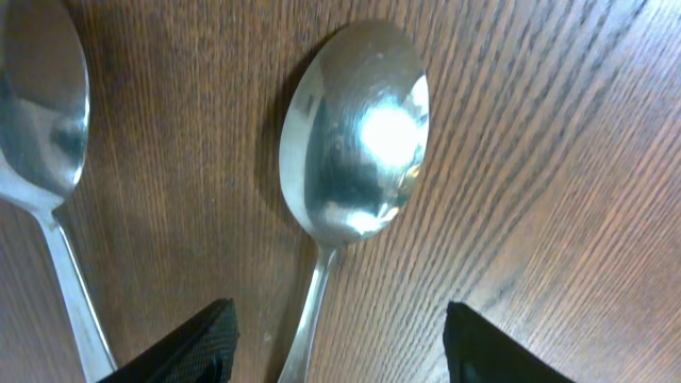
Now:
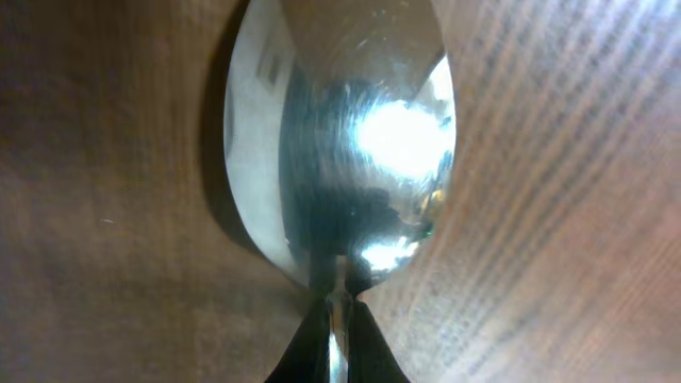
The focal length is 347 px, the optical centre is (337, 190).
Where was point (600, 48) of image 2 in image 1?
[540, 94]
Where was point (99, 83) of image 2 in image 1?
[218, 114]
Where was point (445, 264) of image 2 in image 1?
[438, 241]
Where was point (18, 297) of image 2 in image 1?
[150, 248]
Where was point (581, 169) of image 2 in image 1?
[536, 175]
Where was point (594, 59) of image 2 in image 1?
[536, 100]
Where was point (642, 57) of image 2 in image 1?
[570, 100]
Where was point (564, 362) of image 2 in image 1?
[540, 328]
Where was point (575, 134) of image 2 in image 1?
[528, 150]
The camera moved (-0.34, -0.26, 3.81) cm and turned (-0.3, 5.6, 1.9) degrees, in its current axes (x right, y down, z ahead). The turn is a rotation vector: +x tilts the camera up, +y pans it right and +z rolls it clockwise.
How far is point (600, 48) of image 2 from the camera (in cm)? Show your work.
Match in image 1: (540, 94)
Lens distortion: small
Without the rotation = (540, 94) rotated by (0.3, -5.6, -1.9) degrees = (494, 91)
Disparity in x = 494 - 600 = -106 px
Pixels from centre = 494 - 337 = 157 px
Depth = (focal length * move right - pixels from centre * move ahead) / disparity = (347 * (-0.34) - 157 * 3.81) / (-106) = (-117.98 - 598.17) / (-106) = -716.15 / (-106) = 6.8 cm
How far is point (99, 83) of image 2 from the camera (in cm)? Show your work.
Match in image 1: (218, 114)
Lens distortion: small
Without the rotation = (218, 114) rotated by (0.3, -5.6, -1.9) degrees = (176, 114)
Disparity in x = 176 - 99 = 77 px
Pixels from centre = 176 - 337 = -161 px
Depth = (focal length * move right - pixels from centre * move ahead) / disparity = (347 * (-0.34) - (-161) * 3.81) / 77 = (-117.98 - (-613.41)) / 77 = 495.43 / 77 = 6.4 cm
